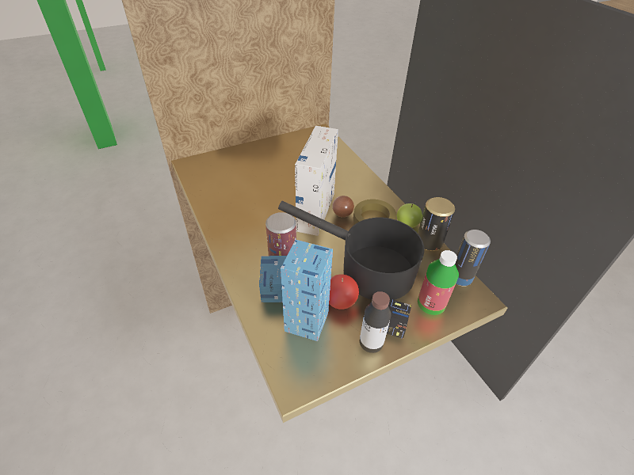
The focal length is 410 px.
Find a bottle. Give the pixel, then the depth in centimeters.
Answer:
[376, 323], 73.9 centimeters

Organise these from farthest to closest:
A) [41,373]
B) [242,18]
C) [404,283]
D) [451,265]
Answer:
[41,373], [242,18], [404,283], [451,265]

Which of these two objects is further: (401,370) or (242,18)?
(401,370)

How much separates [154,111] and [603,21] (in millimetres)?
1079

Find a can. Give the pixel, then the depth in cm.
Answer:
(471,256), 86.0 cm

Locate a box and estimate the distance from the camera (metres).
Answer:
(306, 289), 0.717 metres

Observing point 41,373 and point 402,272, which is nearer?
point 402,272

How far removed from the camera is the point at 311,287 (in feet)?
2.326

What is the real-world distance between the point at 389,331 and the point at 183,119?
826 mm

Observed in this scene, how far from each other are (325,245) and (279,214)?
16.4 centimetres

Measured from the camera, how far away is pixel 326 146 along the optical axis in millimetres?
951

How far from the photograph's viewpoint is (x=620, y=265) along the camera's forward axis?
6.795 ft

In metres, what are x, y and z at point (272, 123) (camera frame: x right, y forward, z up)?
(-0.144, 1.325, 0.368)

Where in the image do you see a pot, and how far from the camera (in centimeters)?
(374,252), 99.6 centimeters

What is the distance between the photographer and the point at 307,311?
0.764 meters

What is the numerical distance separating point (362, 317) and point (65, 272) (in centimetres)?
168.7

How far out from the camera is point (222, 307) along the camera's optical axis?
182.6 cm

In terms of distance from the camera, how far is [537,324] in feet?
4.186

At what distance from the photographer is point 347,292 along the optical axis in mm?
838

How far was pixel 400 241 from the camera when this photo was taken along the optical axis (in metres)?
0.972

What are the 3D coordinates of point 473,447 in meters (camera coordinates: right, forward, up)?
(0.549, 1.447, -0.738)
